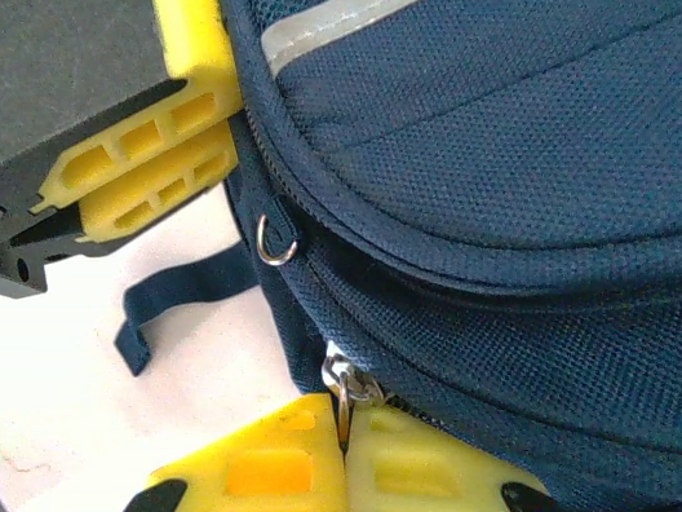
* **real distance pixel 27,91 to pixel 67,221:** 4.0cm
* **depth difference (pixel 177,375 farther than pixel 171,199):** 13.3cm
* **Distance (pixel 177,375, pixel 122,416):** 4.3cm
